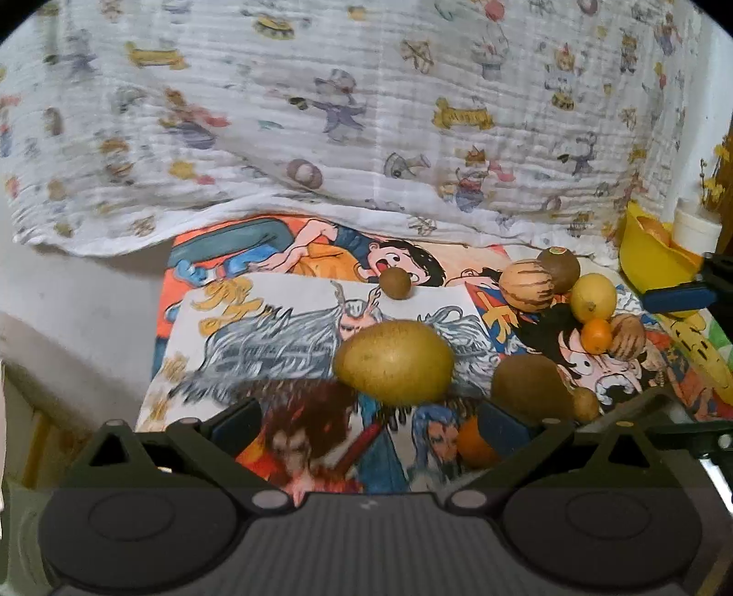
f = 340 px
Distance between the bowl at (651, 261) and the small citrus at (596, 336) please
20.7 cm
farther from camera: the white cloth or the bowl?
the bowl
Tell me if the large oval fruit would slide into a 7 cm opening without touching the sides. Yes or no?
yes
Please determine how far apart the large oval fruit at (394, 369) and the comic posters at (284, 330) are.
9.5 cm
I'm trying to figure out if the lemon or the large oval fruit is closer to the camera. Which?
the large oval fruit
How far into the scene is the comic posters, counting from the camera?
24.4 cm
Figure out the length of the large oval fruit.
7.4 cm
